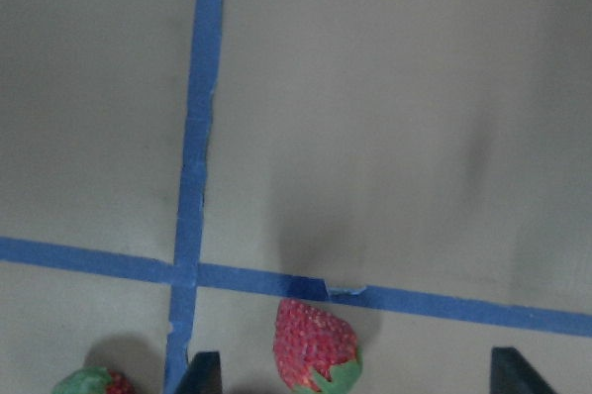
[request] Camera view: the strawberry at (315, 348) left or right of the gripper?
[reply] left
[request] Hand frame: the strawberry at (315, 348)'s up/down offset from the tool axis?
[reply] 0.006 metres up
